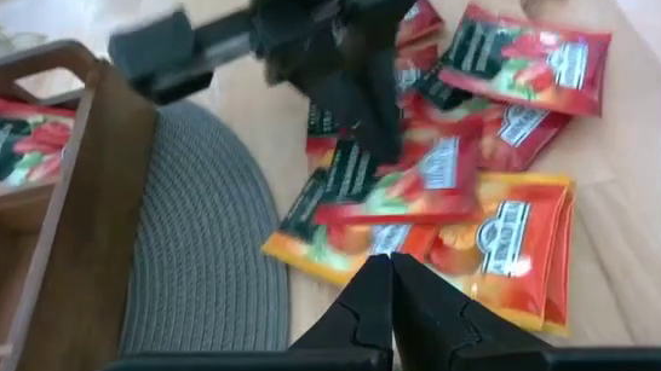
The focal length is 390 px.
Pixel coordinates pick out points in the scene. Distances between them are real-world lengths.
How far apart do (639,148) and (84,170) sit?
263mm

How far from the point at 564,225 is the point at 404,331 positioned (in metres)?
0.098

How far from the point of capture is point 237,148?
0.237m

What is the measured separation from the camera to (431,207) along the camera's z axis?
16.3 cm

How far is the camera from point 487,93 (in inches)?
7.65

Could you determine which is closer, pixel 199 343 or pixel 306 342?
pixel 306 342

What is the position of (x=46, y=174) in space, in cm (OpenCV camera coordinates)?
(-15.4, -0.6, 21.8)

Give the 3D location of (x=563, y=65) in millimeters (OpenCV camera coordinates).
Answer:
(118, -61, 193)

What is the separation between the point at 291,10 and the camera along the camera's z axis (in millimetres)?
163

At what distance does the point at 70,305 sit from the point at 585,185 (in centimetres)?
23.1

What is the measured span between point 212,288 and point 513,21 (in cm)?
22.2

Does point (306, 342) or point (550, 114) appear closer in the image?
point (306, 342)

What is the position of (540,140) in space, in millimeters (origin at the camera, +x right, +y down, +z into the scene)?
(98, -21, 179)

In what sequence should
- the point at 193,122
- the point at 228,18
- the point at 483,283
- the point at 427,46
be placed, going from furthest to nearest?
1. the point at 193,122
2. the point at 427,46
3. the point at 228,18
4. the point at 483,283

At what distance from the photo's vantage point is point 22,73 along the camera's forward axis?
22.7 cm

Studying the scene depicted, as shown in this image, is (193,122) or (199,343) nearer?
(199,343)

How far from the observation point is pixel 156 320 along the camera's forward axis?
0.636 ft

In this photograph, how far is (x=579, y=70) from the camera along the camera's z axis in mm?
189

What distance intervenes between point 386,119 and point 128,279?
0.156m

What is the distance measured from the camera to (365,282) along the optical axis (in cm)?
8.4

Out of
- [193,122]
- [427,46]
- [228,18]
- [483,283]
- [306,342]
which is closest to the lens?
[306,342]

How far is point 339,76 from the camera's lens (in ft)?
0.597

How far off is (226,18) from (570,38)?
0.176 metres
